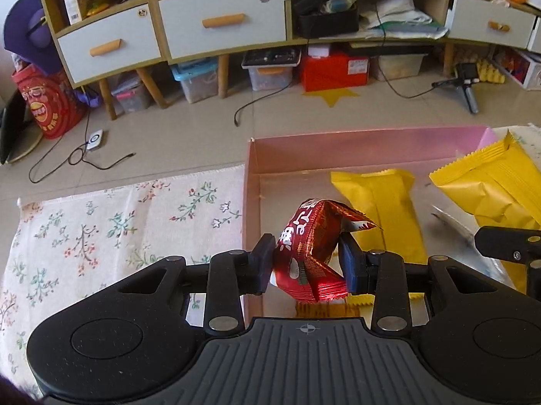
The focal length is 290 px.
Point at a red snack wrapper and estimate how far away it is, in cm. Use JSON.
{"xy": [307, 244], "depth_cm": 12.7}
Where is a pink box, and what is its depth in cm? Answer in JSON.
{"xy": [287, 169], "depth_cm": 27.2}
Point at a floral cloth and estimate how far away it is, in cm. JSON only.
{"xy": [73, 245], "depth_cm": 21.7}
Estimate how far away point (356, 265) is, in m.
0.103
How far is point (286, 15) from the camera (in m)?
0.754
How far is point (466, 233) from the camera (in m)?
0.218
